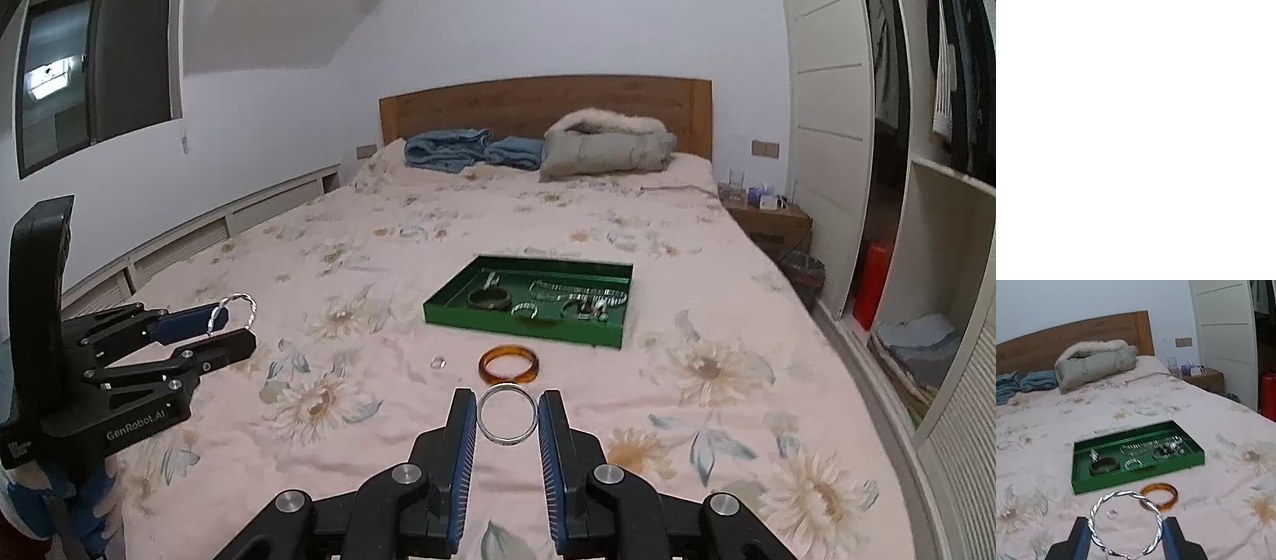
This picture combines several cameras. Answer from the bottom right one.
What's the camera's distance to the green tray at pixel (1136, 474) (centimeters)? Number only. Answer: 49.5
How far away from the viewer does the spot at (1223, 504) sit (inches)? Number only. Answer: 15.2
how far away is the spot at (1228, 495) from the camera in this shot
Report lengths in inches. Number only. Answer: 16.0
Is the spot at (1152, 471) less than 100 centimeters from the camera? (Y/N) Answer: Y
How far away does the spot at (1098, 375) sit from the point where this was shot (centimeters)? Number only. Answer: 150.3
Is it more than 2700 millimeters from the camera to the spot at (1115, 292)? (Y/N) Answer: N
